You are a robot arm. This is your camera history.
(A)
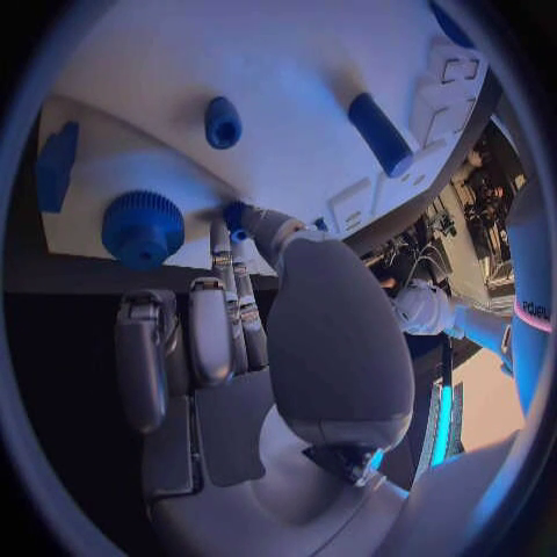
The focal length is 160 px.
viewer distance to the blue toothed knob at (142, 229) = 8 centimetres.
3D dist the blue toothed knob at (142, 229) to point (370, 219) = 33 centimetres.
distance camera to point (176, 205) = 9 centimetres.
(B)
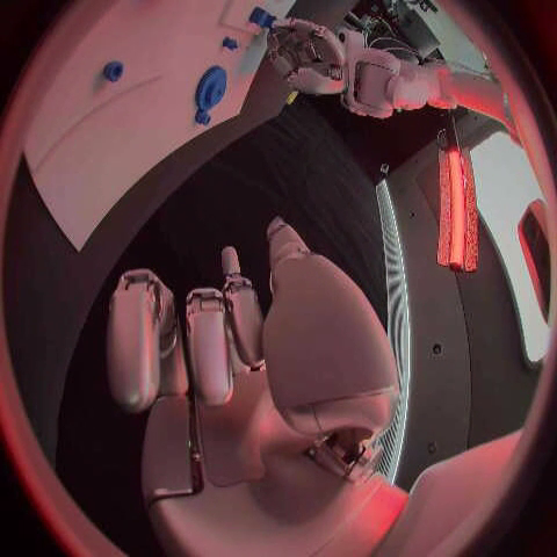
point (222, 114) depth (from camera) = 24 centimetres.
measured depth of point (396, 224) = 162 centimetres.
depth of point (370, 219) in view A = 25 centimetres.
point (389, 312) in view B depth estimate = 126 centimetres.
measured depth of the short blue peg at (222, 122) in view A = 4 centimetres.
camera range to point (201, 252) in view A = 16 centimetres.
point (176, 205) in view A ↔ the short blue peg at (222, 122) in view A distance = 7 centimetres.
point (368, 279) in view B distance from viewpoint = 117 centimetres.
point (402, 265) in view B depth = 135 centimetres.
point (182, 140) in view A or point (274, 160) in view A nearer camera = Point (182, 140) in view A.
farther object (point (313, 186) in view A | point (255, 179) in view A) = Point (313, 186) in view A.
